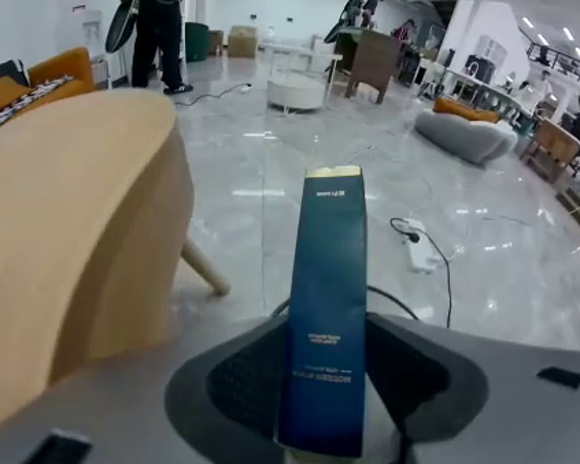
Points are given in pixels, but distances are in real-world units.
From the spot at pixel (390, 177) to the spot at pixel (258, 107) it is 1.1m.
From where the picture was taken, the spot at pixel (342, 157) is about 1.0m away.
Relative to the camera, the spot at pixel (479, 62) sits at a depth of 2.3m.
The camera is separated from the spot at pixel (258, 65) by 2.7m.
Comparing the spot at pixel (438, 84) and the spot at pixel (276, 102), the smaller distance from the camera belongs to the spot at pixel (276, 102).
